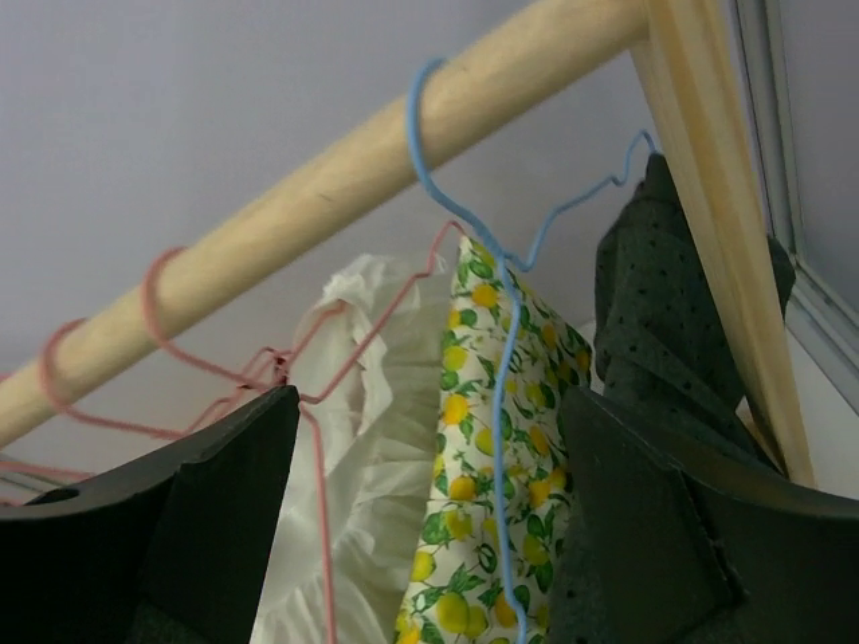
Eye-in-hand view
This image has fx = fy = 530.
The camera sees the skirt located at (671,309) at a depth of 0.341 metres.
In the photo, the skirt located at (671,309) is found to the right of the gripper.
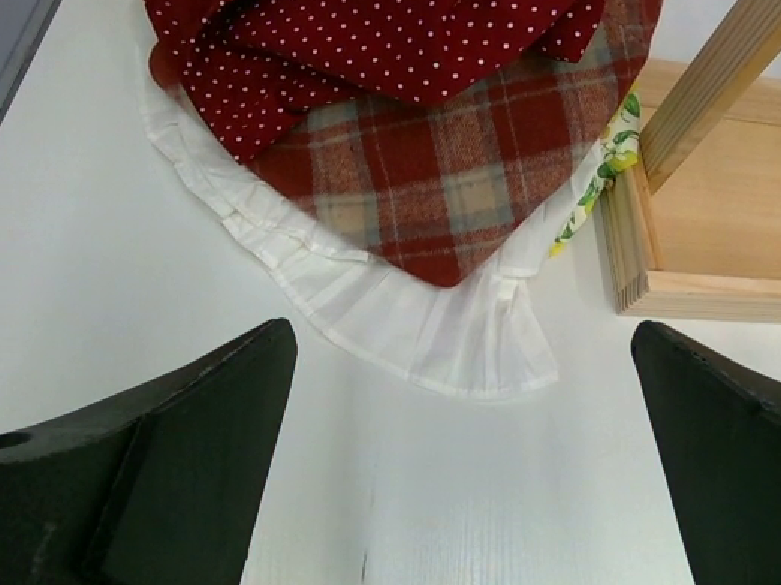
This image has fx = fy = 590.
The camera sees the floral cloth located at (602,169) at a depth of 0.476 metres.
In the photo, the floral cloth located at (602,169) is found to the right of the gripper.
